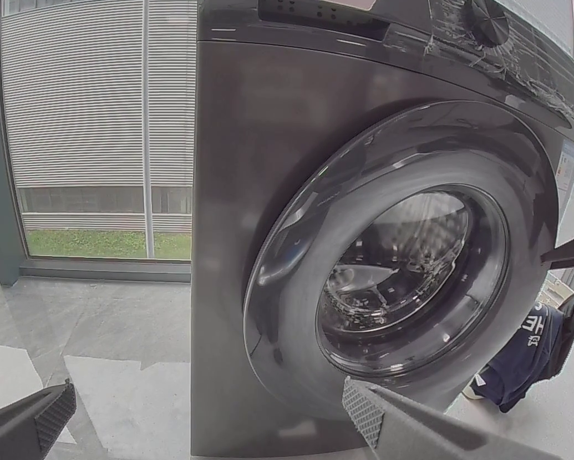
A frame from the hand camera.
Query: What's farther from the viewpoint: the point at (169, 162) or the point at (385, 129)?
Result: the point at (169, 162)
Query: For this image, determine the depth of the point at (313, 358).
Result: about 37.1 centimetres
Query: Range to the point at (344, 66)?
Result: about 25.1 centimetres
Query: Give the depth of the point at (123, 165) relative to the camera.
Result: about 90.5 centimetres
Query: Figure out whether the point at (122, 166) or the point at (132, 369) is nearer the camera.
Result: the point at (132, 369)
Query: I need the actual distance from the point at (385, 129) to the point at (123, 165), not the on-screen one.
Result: about 93.4 centimetres
